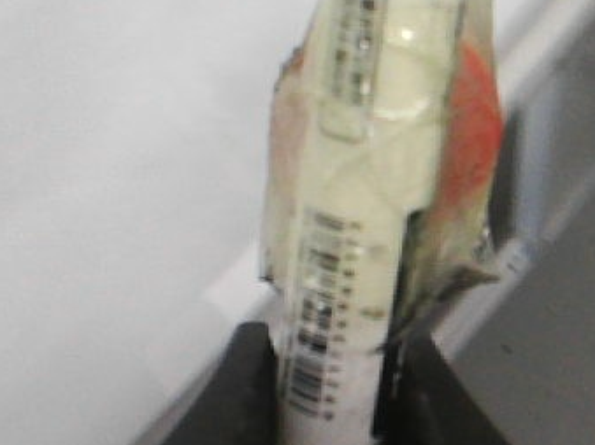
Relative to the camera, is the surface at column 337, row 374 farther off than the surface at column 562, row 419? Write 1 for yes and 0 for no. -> 0
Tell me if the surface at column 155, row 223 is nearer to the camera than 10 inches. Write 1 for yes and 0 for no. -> 1
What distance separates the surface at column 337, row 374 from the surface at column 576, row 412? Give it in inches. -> ~39.4 inches
